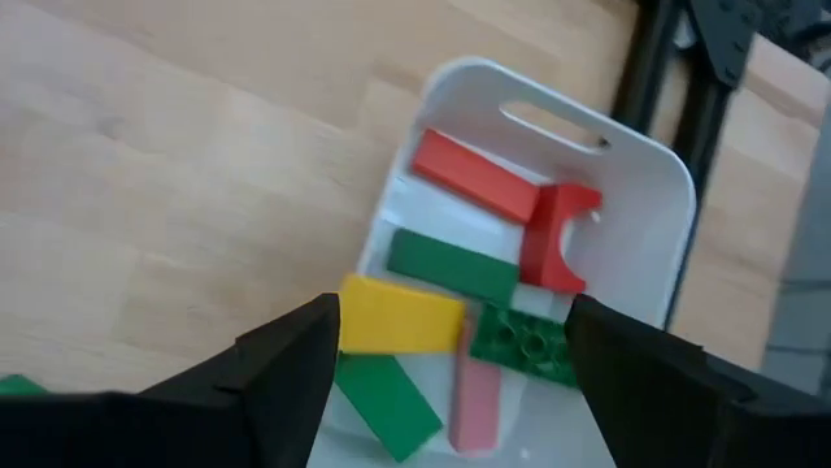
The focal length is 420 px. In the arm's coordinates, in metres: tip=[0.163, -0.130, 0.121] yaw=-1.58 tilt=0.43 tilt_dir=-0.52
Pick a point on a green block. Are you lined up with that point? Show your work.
Green block: pixel (379, 389)
Where the gripper would land: (387, 270)
Offset right in the picture ≈ -0.007 m
Offset up in the picture ≈ -0.057 m
Picture right, in the arm's axes = (cos(yaw), sin(yaw)) = (cos(-1.58), sin(-1.58)) = (-0.009, -1.000)
Picture up, in the arm's axes = (-sin(yaw), cos(yaw)) = (1.000, -0.009)
Move = offset right · picture right + offset up · picture up = -0.007 · (-0.009, -1.000) + (-0.057) · (1.000, -0.009) = (-0.057, 0.008) m
New position = tip + move = (0.163, -0.130) + (-0.057, 0.008) = (0.106, -0.122) m
Distance to move = √((-0.057)² + 0.008²) = 0.058 m
Lined up (within 0.02 m)? 0.058 ≥ 0.02, so no
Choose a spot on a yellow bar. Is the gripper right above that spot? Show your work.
Yellow bar: pixel (399, 320)
Where the gripper would land: (387, 270)
Offset right in the picture ≈ 0.000 m
Offset up in the picture ≈ -0.020 m
Picture right, in the arm's axes = (cos(yaw), sin(yaw)) = (cos(-1.58), sin(-1.58)) = (-0.009, -1.000)
Picture up, in the arm's axes = (-sin(yaw), cos(yaw)) = (1.000, -0.009)
Move = offset right · picture right + offset up · picture up = 0.000 · (-0.009, -1.000) + (-0.020) · (1.000, -0.009) = (-0.020, 0.000) m
New position = tip + move = (0.163, -0.130) + (-0.020, 0.000) = (0.143, -0.130) m
Distance to move = √((-0.020)² + 0.000²) = 0.02000 m
Lined up (within 0.02 m)? 0.02000 ≥ 0.02, so no
